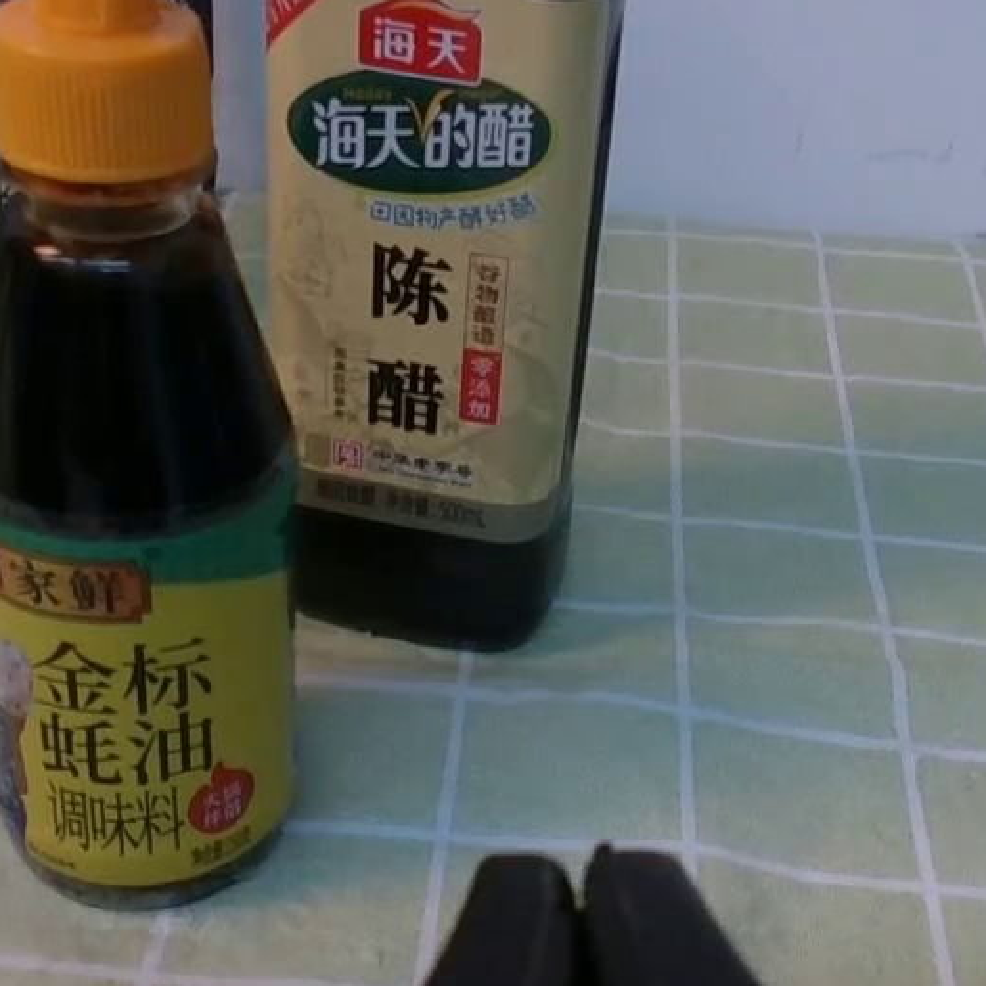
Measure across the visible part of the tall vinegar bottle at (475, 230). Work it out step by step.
Actual size ≈ 6.5 cm
Edge pixels: (268, 230), (598, 230)
Size in the image = 598 − 268 = 330 px
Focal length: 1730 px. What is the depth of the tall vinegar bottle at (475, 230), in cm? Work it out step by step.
Distance = focal length × actual size ÷ size in the image = 1730 × 6.5 ÷ 330 = 34.1 cm
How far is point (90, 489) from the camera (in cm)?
27.2
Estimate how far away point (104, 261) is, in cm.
26.0
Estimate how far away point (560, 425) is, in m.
0.36
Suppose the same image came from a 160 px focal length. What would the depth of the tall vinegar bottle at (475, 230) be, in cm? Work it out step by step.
Distance = focal length × actual size ÷ size in the image = 160 × 6.5 ÷ 330 = 3.2 cm
